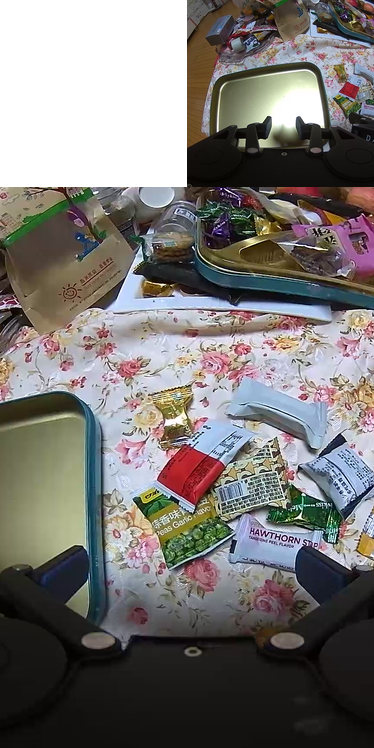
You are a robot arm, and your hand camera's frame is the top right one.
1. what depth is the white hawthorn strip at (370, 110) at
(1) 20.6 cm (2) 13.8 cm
1
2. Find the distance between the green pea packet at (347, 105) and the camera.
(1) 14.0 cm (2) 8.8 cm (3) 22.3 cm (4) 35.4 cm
3
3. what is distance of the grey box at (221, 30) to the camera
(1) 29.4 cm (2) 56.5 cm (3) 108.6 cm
1
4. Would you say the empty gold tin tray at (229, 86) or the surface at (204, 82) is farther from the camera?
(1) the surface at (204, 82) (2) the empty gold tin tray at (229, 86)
1
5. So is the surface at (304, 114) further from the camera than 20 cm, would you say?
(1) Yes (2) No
1
